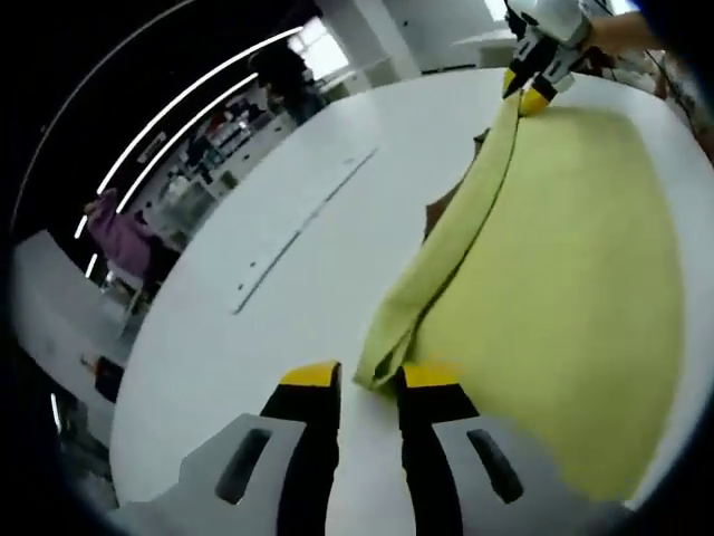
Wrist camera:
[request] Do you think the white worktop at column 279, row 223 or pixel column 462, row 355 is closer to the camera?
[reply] Pixel column 462, row 355 is the nearer one.
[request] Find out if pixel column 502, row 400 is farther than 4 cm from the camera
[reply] Yep.
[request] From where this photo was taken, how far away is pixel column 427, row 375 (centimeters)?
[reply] Pixel column 427, row 375 sits about 9.2 cm away.
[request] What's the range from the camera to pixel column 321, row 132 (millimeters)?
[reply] 549 mm, roughly.
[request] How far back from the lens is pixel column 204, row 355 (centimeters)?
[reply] Close to 23.2 cm.
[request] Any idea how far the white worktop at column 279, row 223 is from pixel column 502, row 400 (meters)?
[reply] Roughly 0.324 m.
